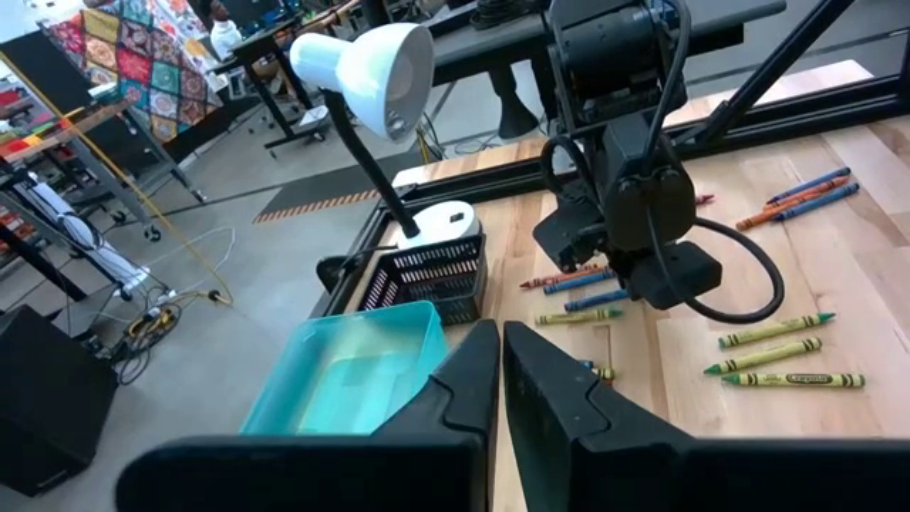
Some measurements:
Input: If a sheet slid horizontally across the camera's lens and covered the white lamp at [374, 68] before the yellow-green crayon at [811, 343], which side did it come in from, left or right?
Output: left
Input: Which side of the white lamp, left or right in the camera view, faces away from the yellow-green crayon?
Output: left
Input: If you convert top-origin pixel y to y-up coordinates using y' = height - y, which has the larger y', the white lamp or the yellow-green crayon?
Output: the white lamp
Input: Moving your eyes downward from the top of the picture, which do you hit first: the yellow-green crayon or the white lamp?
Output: the white lamp
